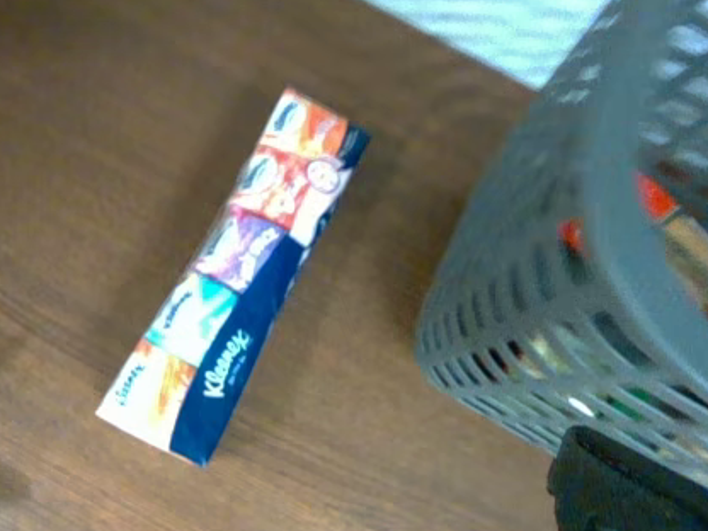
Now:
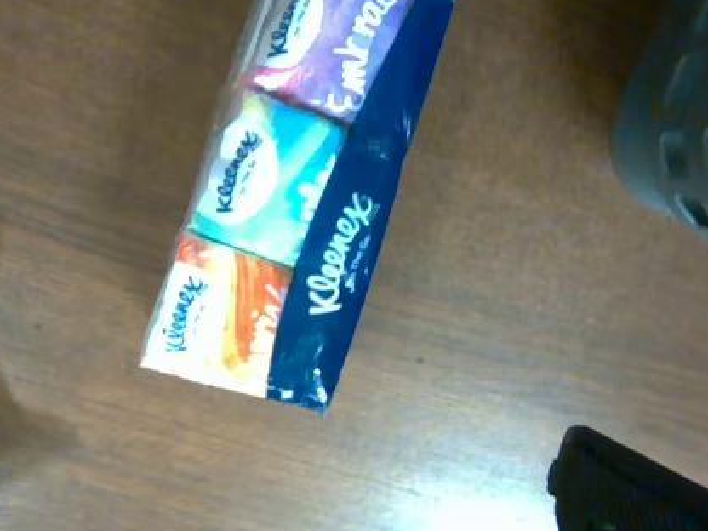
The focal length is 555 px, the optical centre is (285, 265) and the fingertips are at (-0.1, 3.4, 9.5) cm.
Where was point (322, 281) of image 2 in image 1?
[214, 376]
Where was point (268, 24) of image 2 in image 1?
[208, 242]
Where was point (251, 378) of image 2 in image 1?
[162, 430]
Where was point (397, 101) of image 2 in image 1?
[270, 288]
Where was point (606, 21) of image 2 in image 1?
[408, 278]
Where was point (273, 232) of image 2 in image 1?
[190, 344]
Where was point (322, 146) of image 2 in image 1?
[225, 301]
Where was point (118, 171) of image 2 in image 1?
[109, 314]
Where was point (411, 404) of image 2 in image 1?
[273, 506]
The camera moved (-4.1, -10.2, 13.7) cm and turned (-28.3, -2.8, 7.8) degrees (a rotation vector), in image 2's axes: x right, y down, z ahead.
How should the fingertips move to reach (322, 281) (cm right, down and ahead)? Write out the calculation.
Same point in image 1: (214, 376)
Lens distortion: small
Corrected for the turn = (214, 376) rotated by (28.3, 2.8, -7.8) degrees = (237, 104)
Shift in y = 104 − 281 = -177 px
Pixels from centre = 104 − 265 = -161 px
Depth = (focal length × move down − pixels from centre × move ahead) / shift = (555 × (-10.2) − (-161) × 13.7) / (-177) = (-5661 − (-2205.7)) / (-177) = -3455.3 / (-177) = 19.5 cm
Right of the camera = (x − centre x) × depth / focal length = (322 − 285) × 19.5 / 555 = 1.3 cm
Down from the camera = (y − centre y) × depth / focal length = (281 − 265) × 19.5 / 555 = 0.6 cm
Offset = (right, down, depth) − fingertips = (1.3, 0.6, 19.5) − (-0.1, 3.4, 9.5) = (1.4, -2.8, 10.0) cm
Between the fingers? no
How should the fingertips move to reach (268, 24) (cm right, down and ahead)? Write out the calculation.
Same point in image 1: (208, 242)
Lens distortion: small
Corrected for the turn = (208, 242) rotated by (28.3, 2.8, -7.8) degrees = (203, -51)
Shift in y = -51 − 24 = -75 px
Pixels from centre = -51 − 265 = -316 px
Depth = (focal length × move down − pixels from centre × move ahead) / shift = (555 × (-10.2) − (-316) × 13.7) / (-75) = (-5661 − (-4329.2)) / (-75) = -1331.8 / (-75) = 17.8 cm
Right of the camera = (x − centre x) × depth / focal length = (268 − 285) × 17.8 / 555 = -0.5 cm
Down from the camera = (y − centre y) × depth / focal length = (24 − 265) × 17.8 / 555 = -7.7 cm
Offset = (right, down, depth) − fingertips = (-0.5, -7.7, 17.8) − (-0.1, 3.4, 9.5) = (-0.4, -11.1, 8.3) cm
Between the fingers? no
